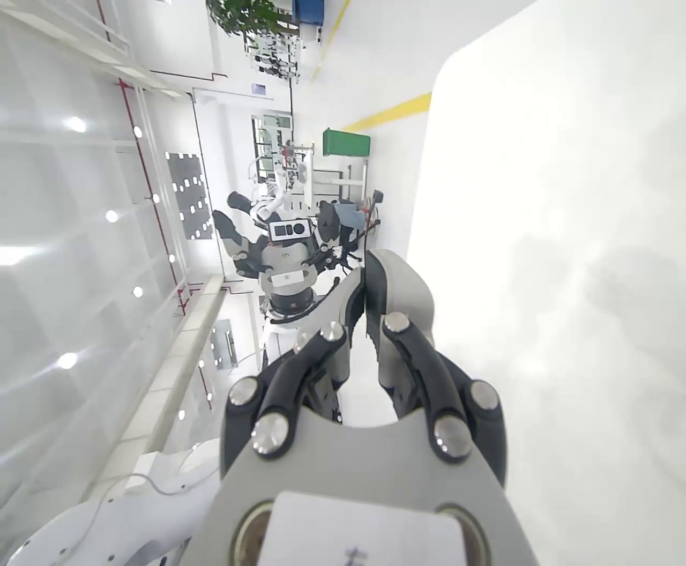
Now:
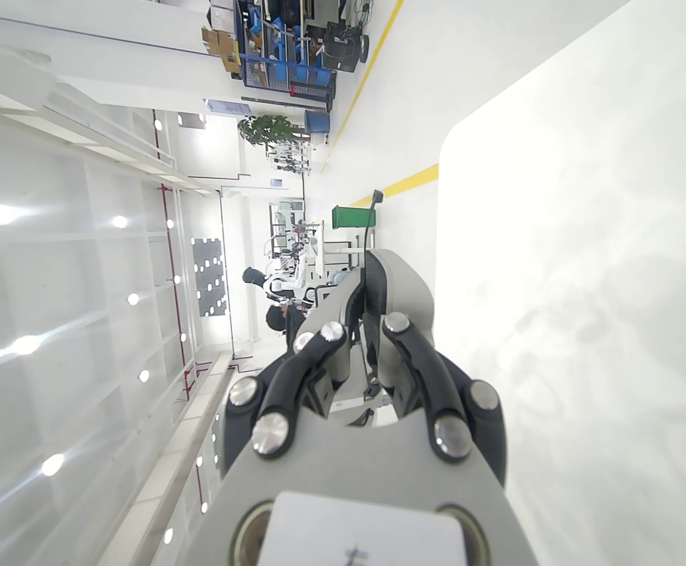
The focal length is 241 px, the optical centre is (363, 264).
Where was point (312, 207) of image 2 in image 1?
[301, 125]
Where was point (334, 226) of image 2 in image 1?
[325, 152]
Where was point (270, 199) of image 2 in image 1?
[252, 110]
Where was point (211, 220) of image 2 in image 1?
[185, 131]
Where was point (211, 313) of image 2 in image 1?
[197, 236]
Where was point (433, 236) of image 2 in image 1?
[426, 173]
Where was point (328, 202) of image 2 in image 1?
[319, 121]
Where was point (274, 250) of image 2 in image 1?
[260, 173]
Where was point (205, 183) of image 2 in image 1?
[172, 81]
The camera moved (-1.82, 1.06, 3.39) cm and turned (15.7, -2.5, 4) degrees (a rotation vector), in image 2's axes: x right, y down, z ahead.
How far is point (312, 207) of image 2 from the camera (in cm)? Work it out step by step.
Same point in image 1: (301, 125)
Lens distortion: small
Corrected for the turn = (301, 125) rotated by (-15.7, 2.5, -4) degrees = (312, 207)
Disparity in x = 312 − 312 = 0 px, too small to triangulate
Depth ≈ 632.5 cm
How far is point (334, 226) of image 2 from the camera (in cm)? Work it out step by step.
Same point in image 1: (325, 152)
Lens distortion: small
Corrected for the turn = (325, 152) rotated by (-15.7, 2.5, -4) degrees = (333, 227)
Disparity in x = 333 − 334 = -1 px, too small to triangulate
Depth ≈ 260.9 cm
